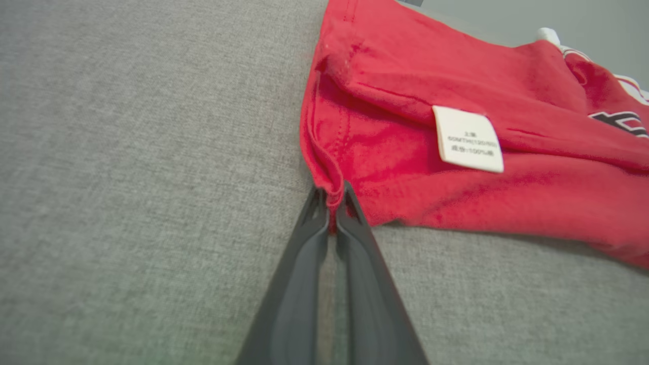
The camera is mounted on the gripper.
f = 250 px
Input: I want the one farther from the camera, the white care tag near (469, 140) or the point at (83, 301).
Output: The white care tag near (469, 140) is more distant.
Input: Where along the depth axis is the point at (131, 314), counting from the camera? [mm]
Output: I'd say 67 mm.
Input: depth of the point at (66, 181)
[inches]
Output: Around 3.2 in.
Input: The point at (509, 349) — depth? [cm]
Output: Somewhere near 8.2 cm.
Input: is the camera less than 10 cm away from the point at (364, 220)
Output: yes
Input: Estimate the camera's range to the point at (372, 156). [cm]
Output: 11.0 cm or so.
